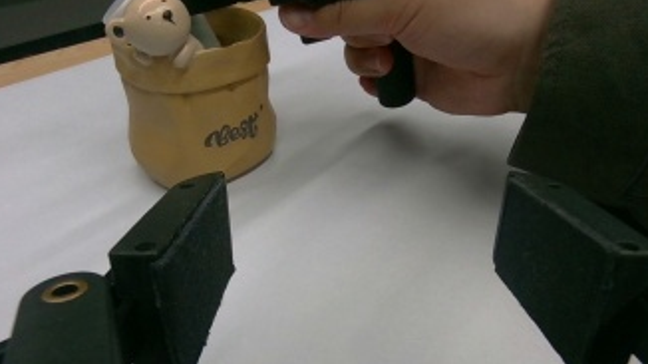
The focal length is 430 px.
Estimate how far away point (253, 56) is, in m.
0.22
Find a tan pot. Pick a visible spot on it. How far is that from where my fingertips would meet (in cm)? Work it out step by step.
Where the fingertips would meet: pixel (353, 204), depth ≈ 10.8 cm
Tan pot: pixel (201, 108), depth ≈ 21.5 cm
Forward = object depth - fingertip depth = 21.5 - 10.8 = 10.7 cm
Right of the fingertips ≈ -7.1 cm
Down from the fingertips ≈ -5.3 cm
Straight-line distance = sqrt(forward^2 + right^2 + down^2) = sqrt(10.7^2 + (-7.1)^2 + (-5.3)^2) = 13.9 cm
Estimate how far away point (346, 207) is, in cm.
24.2
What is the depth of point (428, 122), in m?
0.31
